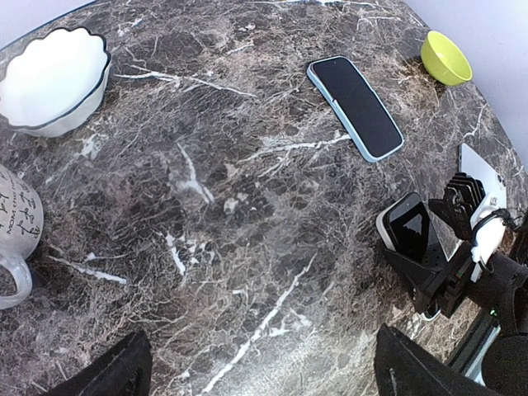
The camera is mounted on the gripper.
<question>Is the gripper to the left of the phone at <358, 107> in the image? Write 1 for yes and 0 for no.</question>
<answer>1</answer>
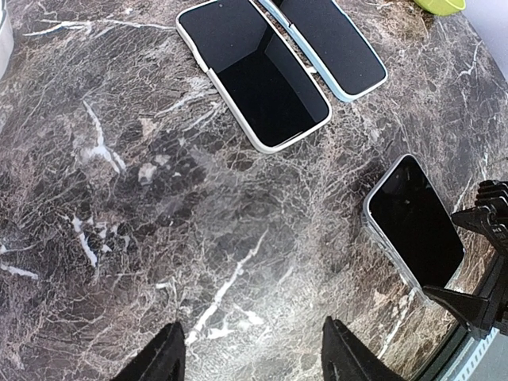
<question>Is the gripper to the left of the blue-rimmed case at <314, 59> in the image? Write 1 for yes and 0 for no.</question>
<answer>1</answer>
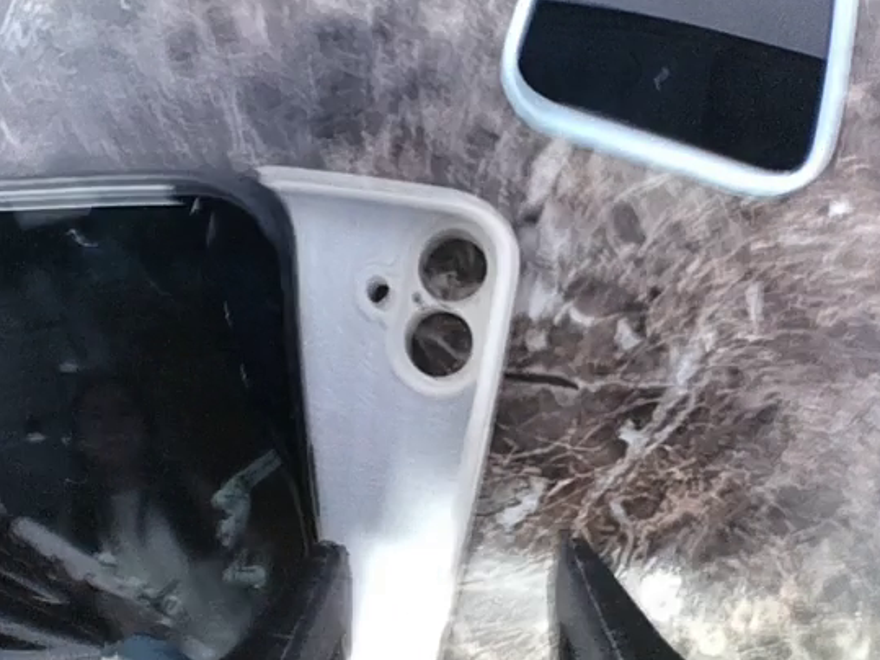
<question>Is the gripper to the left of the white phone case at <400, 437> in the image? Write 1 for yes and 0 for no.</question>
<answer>0</answer>
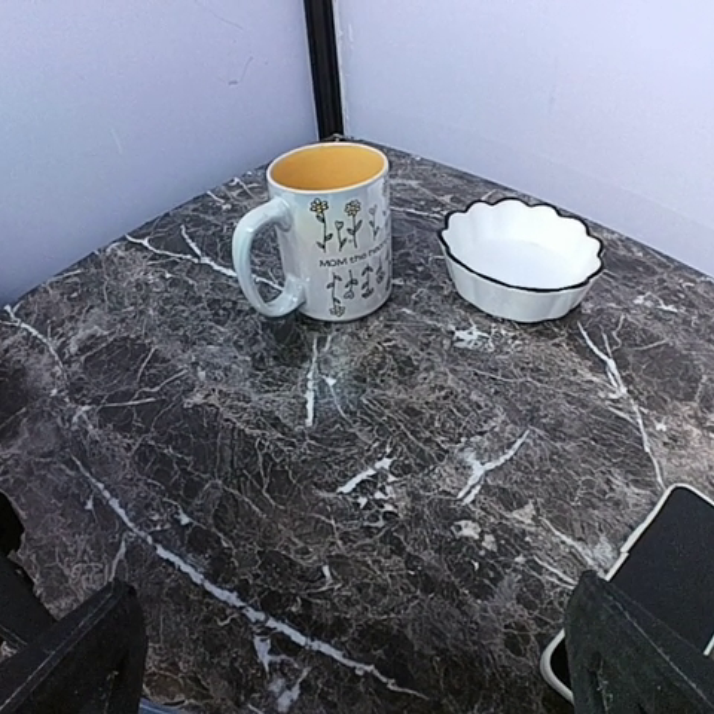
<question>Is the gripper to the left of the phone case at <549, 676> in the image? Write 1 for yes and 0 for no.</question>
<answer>1</answer>
